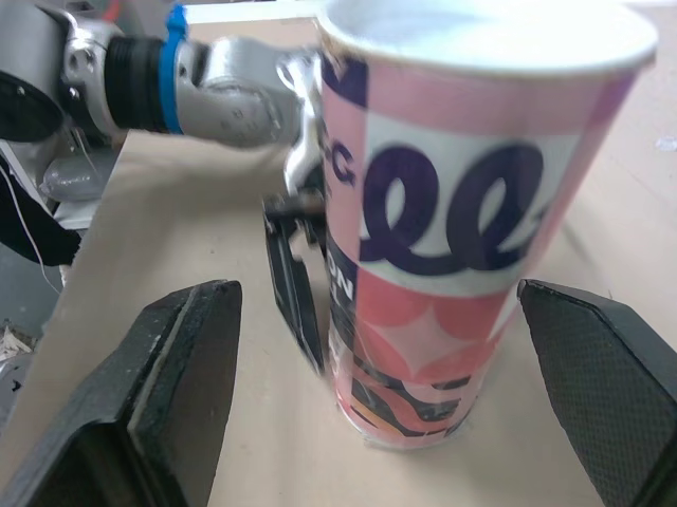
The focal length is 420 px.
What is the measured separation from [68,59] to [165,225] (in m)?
0.10

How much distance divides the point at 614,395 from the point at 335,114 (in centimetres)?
7.4

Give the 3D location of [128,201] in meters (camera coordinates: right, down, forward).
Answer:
(-0.140, -0.035, 0.274)

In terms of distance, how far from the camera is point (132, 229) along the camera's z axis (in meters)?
0.26

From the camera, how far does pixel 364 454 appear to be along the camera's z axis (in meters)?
0.16

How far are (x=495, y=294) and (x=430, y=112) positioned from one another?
0.171 ft

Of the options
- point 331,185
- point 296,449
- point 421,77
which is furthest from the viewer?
point 296,449

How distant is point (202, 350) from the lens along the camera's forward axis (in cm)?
7.1

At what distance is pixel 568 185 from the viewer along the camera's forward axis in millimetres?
90

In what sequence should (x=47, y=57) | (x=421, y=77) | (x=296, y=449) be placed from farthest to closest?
(x=47, y=57) > (x=296, y=449) > (x=421, y=77)

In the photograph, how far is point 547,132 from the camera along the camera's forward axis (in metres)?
0.07

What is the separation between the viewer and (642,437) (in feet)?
0.20

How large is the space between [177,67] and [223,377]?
0.21m

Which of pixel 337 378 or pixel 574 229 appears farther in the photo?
pixel 574 229

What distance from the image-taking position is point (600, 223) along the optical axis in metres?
0.27

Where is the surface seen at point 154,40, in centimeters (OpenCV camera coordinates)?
(-10.5, -12.1, 23.5)

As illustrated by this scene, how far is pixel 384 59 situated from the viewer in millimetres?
73

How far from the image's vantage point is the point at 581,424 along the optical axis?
0.08 m

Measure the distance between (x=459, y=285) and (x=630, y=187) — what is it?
27.1cm

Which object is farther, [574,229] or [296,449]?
[574,229]

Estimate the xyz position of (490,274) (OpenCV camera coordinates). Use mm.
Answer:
(35, 5, 98)

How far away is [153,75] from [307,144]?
101 millimetres

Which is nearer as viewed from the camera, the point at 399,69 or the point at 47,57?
the point at 399,69
